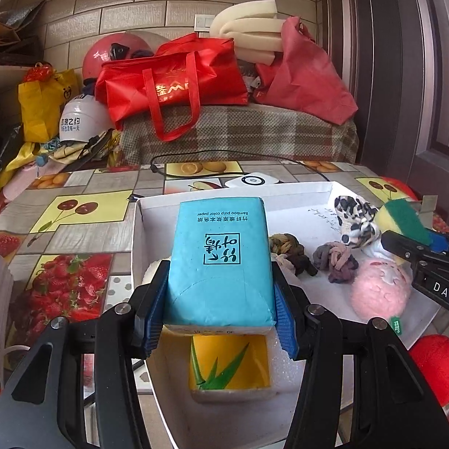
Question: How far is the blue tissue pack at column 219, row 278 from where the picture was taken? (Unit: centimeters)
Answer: Its depth is about 9.4 centimeters.

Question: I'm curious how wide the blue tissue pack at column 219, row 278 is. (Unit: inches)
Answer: Around 1.8 inches, I'd say.

